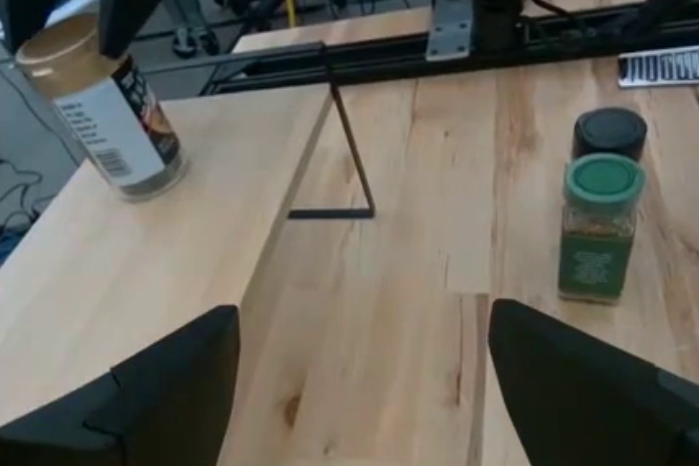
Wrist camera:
Operator: open gripper how much for the tan-lidded jar at (95, 89)? Use a full sentence.
Robot: Measured across, the tan-lidded jar at (95, 89) comes to 55 mm.
Operator: i wonder if the green-lidded jar at (606, 174) is wider than 30 mm
Write 1 for yes and 0 for no.
Robot: 1
Operator: How far into the scene is the tan-lidded jar at (95, 89), counting from the camera? Use a full sentence.
Robot: Relative to the camera, the tan-lidded jar at (95, 89) sits at a depth of 308 mm.
Operator: In three-dimensional space, how far apart are the green-lidded jar at (606, 174) and the tan-lidded jar at (95, 89)? Use a full sentence.
Robot: distance from the green-lidded jar at (606, 174) to the tan-lidded jar at (95, 89) is roughly 311 mm
Operator: If I'm looking through this camera, how far away is the tan lid? Use a full sentence.
Robot: In this image, the depth of the tan lid is roughly 295 mm.
